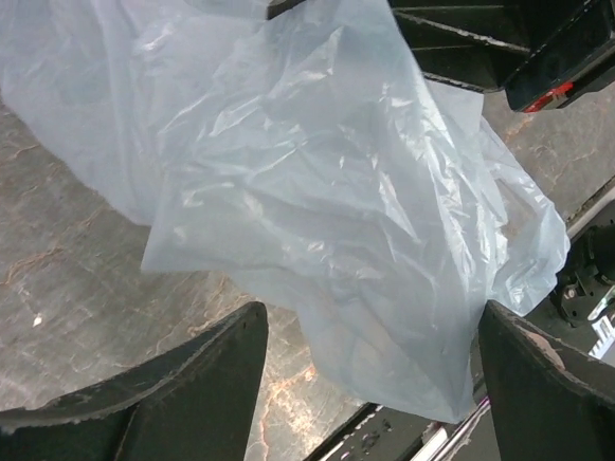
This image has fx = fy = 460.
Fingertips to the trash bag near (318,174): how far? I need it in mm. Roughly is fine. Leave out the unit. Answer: 52
